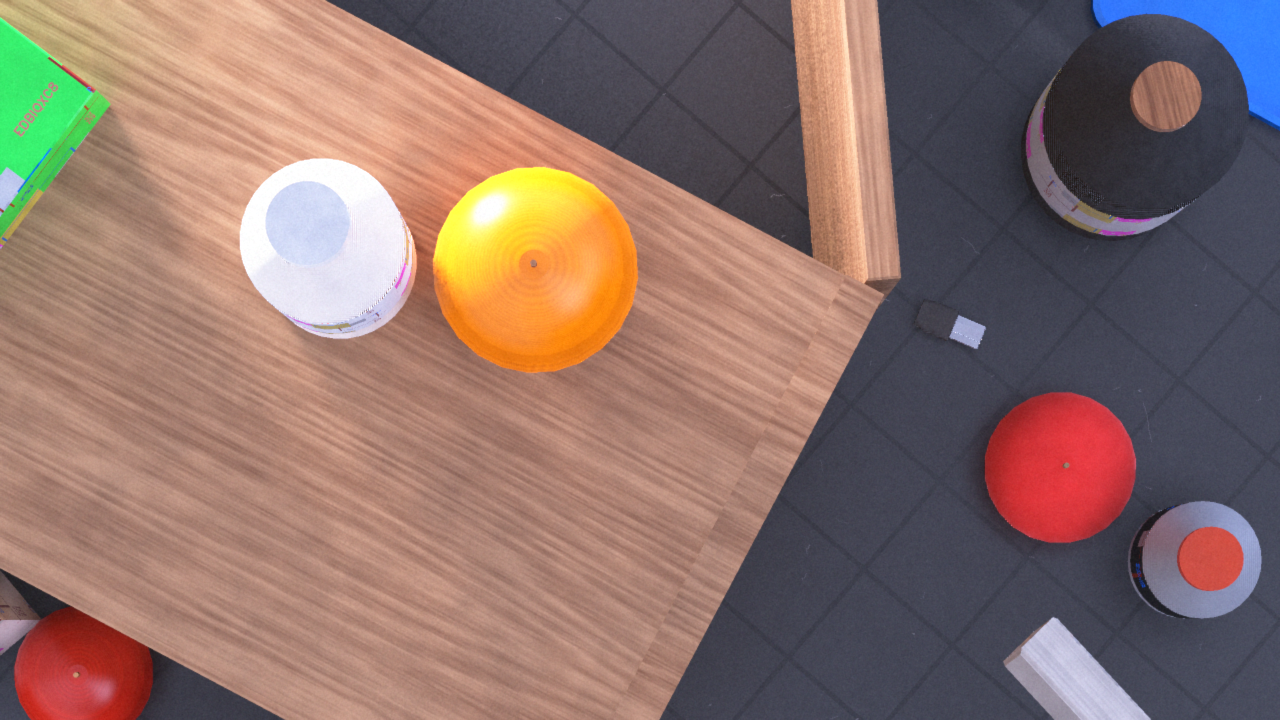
(1) camera to the plug near (948, 324) distance pls
I need it in centimeters. Answer in JSON.
Solution: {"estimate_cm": 286}
(2) Estimate the true distance between the bottle near (1134, 127) and the plug near (948, 324). I need it in centimeters. Answer in JSON.
Solution: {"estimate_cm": 29}
(3) Of the two, the spot at (1150, 212) and the spot at (262, 347), which is closest to the camera? Answer in JSON.
Solution: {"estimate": "spot at (262, 347)"}
(4) Which is the more distant of the spot at (1105, 624) and the spot at (621, 514)? Answer in JSON.
Solution: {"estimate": "spot at (1105, 624)"}
(5) Camera distance of the bottle near (1134, 127) in centimeters? Answer in JSON.
Solution: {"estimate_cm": 259}
(6) the depth at the spot at (586, 463) in centimeters? Answer in JSON.
Solution: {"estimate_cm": 229}
(7) Which has the larger distance to the camera, the spot at (238, 248) or the spot at (252, 712)? Answer in JSON.
Solution: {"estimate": "spot at (252, 712)"}
(8) How far apart, point to point, are the spot at (621, 514) and the spot at (1150, 212) in centimeters? Answer in JSON.
Solution: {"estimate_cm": 46}
